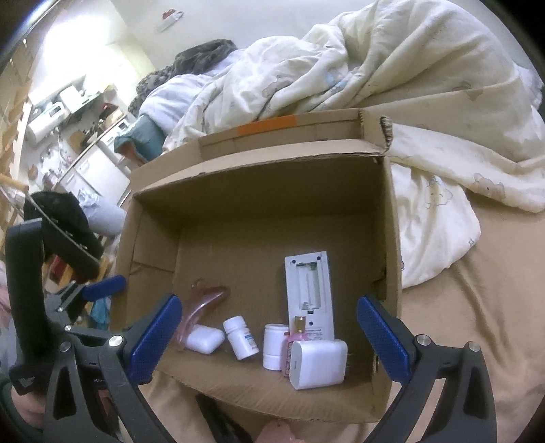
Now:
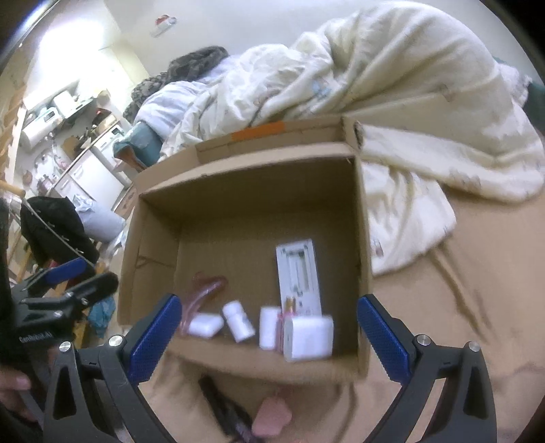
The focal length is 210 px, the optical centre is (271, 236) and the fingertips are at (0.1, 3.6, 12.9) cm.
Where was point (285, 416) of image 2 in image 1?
[287, 438]
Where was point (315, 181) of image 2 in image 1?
[333, 183]
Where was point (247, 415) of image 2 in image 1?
[248, 436]
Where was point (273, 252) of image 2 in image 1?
[282, 262]
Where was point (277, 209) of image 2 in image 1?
[287, 212]
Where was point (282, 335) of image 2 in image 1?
[289, 358]
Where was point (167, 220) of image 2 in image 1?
[165, 222]
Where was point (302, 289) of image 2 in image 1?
[313, 306]
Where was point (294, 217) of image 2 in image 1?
[306, 222]
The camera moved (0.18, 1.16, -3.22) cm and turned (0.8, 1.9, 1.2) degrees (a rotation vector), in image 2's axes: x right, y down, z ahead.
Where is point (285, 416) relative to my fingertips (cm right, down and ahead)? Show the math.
Match in image 1: (287, 438)
Lens distortion: too large to triangulate
Estimated depth ≈ 16.0 cm
Right of the camera ≈ 1.5 cm
Down from the camera ≈ 19.0 cm
Offset = (right, down, depth) − fingertips = (1.5, 19.0, 16.0) − (0.1, 3.6, 12.9) = (1.4, 15.4, 3.1) cm
Between the fingers? no
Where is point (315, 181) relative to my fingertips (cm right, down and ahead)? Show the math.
Match in image 1: (333, 183)
Lens distortion: small
Without the rotation = (333, 183) rotated by (-0.8, -1.9, -1.2) degrees = (324, 185)
Parallax in x = 324 − 315 = 9 px, too small to triangulate
Estimated depth ≈ 21.0 cm
Right of the camera ≈ 4.6 cm
Down from the camera ≈ -5.7 cm
Offset = (right, down, depth) − fingertips = (4.6, -5.7, 21.0) − (0.1, 3.6, 12.9) = (4.5, -9.3, 8.1) cm
Between the fingers? no
